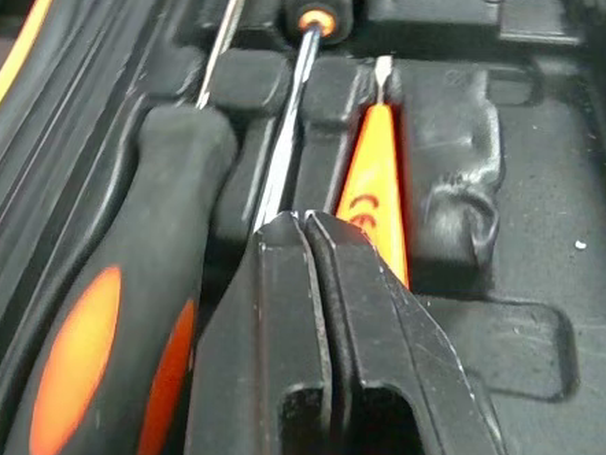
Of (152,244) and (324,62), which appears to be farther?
(324,62)

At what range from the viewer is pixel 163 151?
0.362ft

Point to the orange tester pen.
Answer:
(376,195)

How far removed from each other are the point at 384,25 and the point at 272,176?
0.06 m

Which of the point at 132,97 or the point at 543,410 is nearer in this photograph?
the point at 543,410

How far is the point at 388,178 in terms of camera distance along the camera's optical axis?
0.11m

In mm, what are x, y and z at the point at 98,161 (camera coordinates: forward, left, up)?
(111, 43, 14)

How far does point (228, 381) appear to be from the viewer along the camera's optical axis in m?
0.08

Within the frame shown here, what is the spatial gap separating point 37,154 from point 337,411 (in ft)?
0.27

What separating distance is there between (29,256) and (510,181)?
0.346 ft

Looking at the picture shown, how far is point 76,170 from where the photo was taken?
0.11 meters

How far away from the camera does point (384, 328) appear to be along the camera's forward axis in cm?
8.5

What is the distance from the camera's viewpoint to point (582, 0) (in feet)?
0.46

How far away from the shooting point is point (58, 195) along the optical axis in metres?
0.10

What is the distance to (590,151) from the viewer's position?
0.13m

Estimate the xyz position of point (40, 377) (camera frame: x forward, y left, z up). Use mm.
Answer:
(85, 43, -24)

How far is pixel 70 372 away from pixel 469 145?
0.280 feet

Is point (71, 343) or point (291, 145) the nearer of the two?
point (71, 343)
